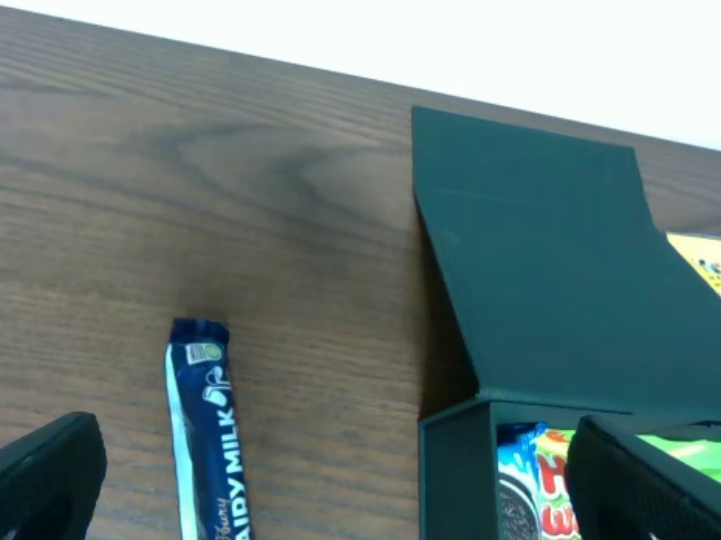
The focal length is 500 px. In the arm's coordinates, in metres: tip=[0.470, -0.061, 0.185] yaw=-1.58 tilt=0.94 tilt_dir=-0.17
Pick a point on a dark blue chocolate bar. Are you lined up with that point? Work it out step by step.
Dark blue chocolate bar: at (198, 387)
Going straight down, the gripper lands at: (249, 488)
Offset right in the image ≈ -0.031 m
Offset up in the image ≈ 0.045 m
Image right, in the arm's axes = (cos(yaw), sin(yaw)) = (cos(-1.58), sin(-1.58)) = (-0.009, -1.000)
Image up, in the arm's axes = (-sin(yaw), cos(yaw)) = (1.000, -0.009)
Move = offset right · image right + offset up · image up = -0.031 · (-0.009, -1.000) + 0.045 · (1.000, -0.009) = (0.045, 0.031) m
Target = tip + move = (0.470, -0.061) + (0.045, 0.031) = (0.515, -0.030) m
Distance to move = √(0.045² + 0.031²) = 0.055 m
Lined up (within 0.02 m)? 0.055 ≥ 0.02, so no
